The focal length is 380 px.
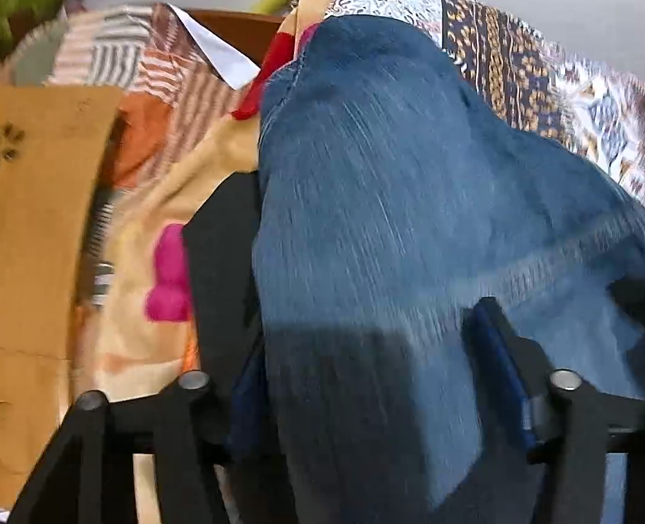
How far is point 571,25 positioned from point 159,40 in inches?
51.91

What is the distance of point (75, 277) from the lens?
0.945 feet

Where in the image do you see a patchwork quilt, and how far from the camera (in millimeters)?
(509,42), 353 millimeters

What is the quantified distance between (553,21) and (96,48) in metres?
1.37

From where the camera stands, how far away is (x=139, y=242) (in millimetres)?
273

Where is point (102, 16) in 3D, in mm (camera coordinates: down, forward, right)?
(-405, 478, -414)

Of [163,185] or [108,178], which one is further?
[108,178]

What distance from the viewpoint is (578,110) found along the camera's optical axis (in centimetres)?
34.0

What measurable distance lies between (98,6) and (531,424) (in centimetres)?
158.5

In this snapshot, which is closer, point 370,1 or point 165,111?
point 370,1

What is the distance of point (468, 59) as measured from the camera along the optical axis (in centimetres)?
30.6

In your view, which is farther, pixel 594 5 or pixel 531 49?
pixel 594 5

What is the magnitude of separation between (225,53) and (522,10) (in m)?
1.05

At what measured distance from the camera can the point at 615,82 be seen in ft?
1.20

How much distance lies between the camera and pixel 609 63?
3.325 ft

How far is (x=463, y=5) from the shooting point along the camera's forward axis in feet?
1.08

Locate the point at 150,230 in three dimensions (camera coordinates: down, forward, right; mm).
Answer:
(-21, 278, -138)

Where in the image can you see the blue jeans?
(397, 208)

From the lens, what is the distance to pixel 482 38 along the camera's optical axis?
32.6cm
